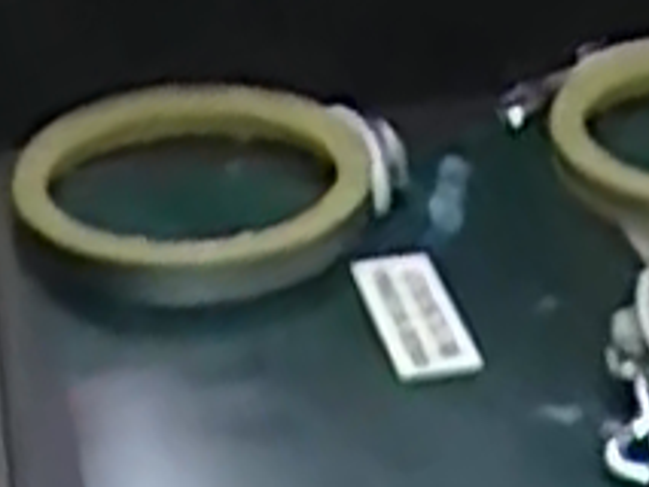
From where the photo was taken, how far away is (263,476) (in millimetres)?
536

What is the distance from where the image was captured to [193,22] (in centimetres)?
67.7

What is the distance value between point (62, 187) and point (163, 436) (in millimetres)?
151

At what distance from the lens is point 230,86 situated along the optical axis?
0.702 m

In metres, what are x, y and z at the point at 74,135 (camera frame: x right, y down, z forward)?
(-0.090, -0.039, 0.679)

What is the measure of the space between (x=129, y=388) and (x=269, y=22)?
166mm

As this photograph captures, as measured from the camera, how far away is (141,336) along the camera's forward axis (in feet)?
1.959

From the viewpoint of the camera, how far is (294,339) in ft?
1.987

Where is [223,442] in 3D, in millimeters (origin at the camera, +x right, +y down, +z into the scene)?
(-29, 58, 549)

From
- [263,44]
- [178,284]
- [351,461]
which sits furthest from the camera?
[263,44]

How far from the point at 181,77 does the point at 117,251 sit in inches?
4.47

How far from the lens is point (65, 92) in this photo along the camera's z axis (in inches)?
26.54

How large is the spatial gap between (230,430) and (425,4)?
20.8cm

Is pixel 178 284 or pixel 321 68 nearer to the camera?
pixel 178 284

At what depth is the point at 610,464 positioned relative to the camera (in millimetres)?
533

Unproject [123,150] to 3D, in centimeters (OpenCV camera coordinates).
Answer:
(-7.4, -3.4, 68.9)

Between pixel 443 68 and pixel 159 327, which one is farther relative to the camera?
pixel 443 68

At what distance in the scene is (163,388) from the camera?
574 mm

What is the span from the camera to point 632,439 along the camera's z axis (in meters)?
0.540

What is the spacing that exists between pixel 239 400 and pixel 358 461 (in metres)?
0.047

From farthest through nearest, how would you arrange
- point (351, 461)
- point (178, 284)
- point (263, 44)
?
1. point (263, 44)
2. point (178, 284)
3. point (351, 461)

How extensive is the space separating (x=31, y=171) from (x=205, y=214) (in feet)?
0.211
